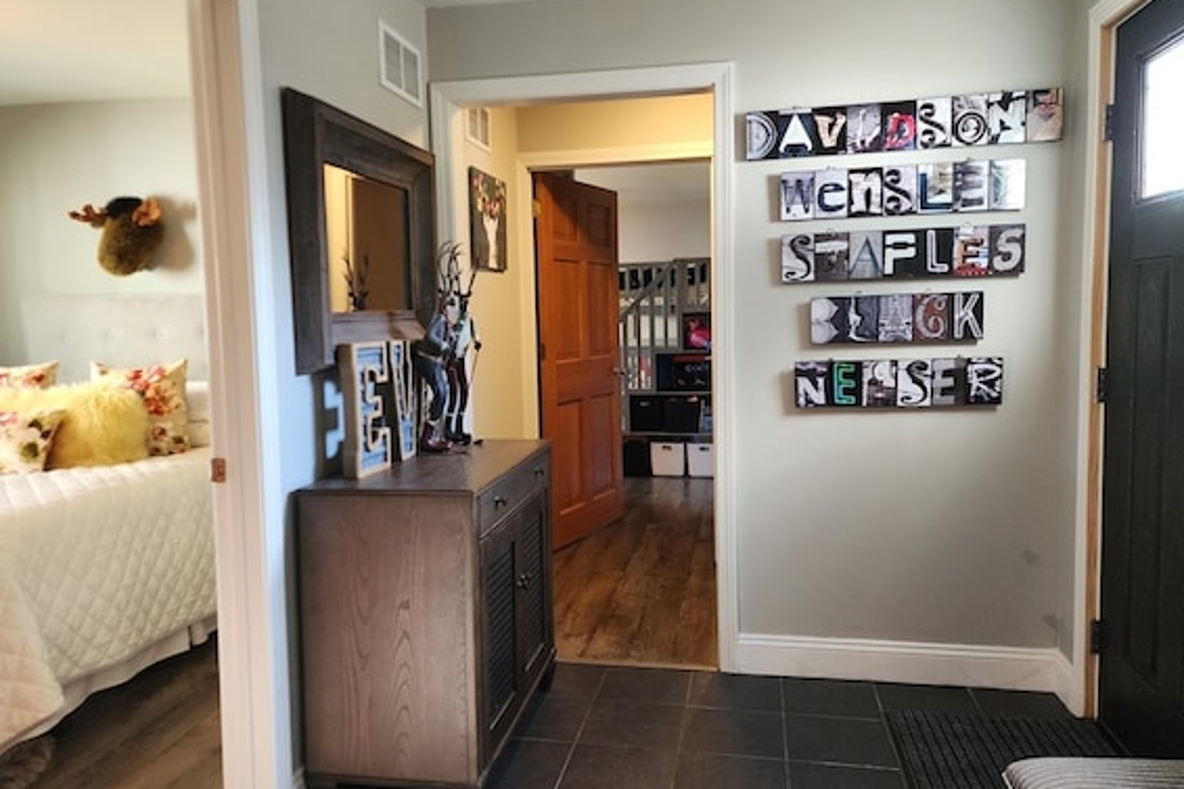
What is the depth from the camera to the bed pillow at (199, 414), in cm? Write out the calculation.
Opposite edges: (197, 380), (200, 447)
Actual span across the view ~ 30.2 cm
Span in the image = sqrt((200 - 197)**2 + (447 - 380)**2) = 67 px
Focal length ~ 770 px
Depth = focal length * actual span / span in the image = 770 * 30.2 / 67 = 347.1 cm
